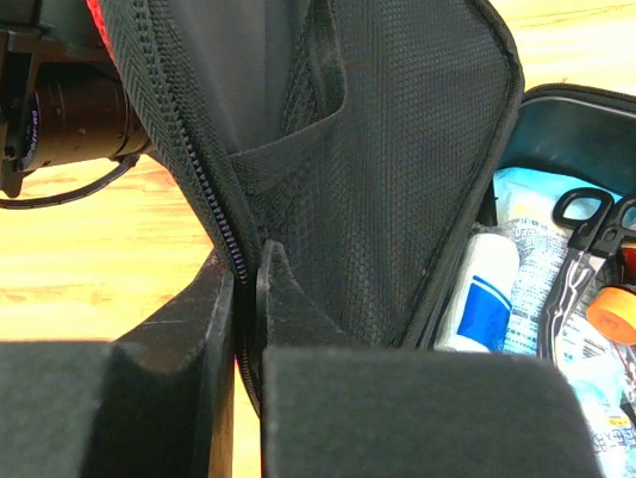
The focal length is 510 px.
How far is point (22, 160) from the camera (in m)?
0.21
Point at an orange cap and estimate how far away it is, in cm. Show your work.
Position in the image: (619, 314)
Opposite edges: (605, 336), (635, 295)
Apparent size = √((635 − 605)² + (336 − 295)²) = 51 px
Actual size ≈ 2.9 cm
Depth = focal length × actual size / apparent size = 510 × 2.9 / 51 = 29.0 cm
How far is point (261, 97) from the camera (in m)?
0.16
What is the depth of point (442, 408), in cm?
3.1
